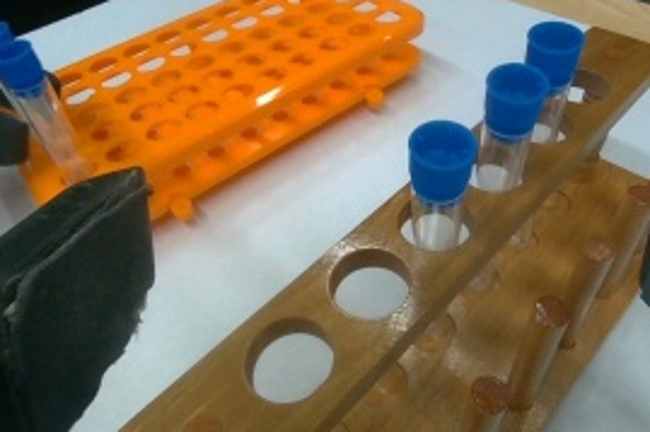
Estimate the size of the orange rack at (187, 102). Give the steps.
Actual span ≈ 20.9 cm
Opposite edges: (89, 159), (422, 16)
Apparent span = sqrt((422 - 89)^2 + (159 - 16)^2) = 362 px
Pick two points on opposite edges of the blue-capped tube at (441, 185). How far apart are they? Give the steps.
Actual span ≈ 1.3 cm
Opposite edges: (411, 185), (465, 185)
Apparent span = 465 - 411 = 54 px
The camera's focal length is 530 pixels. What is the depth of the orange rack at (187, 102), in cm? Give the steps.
Depth = focal length * actual span / apparent span = 530 * 20.9 / 362 = 30.6 cm
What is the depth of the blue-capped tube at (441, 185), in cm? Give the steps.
Depth = focal length * actual span / apparent span = 530 * 1.3 / 54 = 12.8 cm
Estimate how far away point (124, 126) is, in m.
0.273
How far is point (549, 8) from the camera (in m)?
0.455
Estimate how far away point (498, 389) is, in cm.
13.5
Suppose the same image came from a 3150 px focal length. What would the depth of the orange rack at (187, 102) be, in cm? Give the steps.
Depth = focal length * actual span / apparent span = 3150 * 20.9 / 362 = 181.9 cm
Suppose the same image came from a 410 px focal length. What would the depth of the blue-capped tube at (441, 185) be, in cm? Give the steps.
Depth = focal length * actual span / apparent span = 410 * 1.3 / 54 = 9.9 cm
